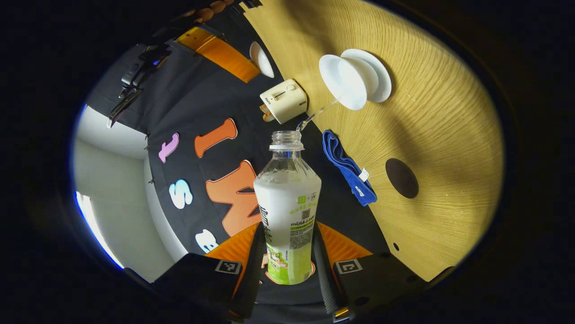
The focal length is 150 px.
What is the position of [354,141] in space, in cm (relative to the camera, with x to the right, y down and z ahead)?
(19.0, -7.5, 37.4)

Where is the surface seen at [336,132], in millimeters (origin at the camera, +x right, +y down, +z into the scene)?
(172, -126, 470)

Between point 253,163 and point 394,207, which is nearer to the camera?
point 394,207

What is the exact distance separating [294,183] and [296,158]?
0.083 ft

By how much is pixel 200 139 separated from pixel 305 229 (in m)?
0.91

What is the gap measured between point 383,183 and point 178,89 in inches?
41.22

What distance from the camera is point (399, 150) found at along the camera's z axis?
199 mm

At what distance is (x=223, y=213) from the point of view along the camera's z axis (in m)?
0.68

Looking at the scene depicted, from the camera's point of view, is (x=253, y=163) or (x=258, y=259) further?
(x=253, y=163)

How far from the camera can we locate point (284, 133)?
0.11m

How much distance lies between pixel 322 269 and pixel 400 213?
0.38m

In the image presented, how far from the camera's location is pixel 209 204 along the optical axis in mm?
713

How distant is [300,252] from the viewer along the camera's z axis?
113mm

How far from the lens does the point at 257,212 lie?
2.085ft

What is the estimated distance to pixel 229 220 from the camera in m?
0.65

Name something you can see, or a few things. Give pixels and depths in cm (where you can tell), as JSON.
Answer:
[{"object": "dark coaster", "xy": [401, 178], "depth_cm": 22.7}, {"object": "water bottle", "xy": [287, 189]}, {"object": "white teacup", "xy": [350, 83]}]

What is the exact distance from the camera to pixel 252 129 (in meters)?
0.72
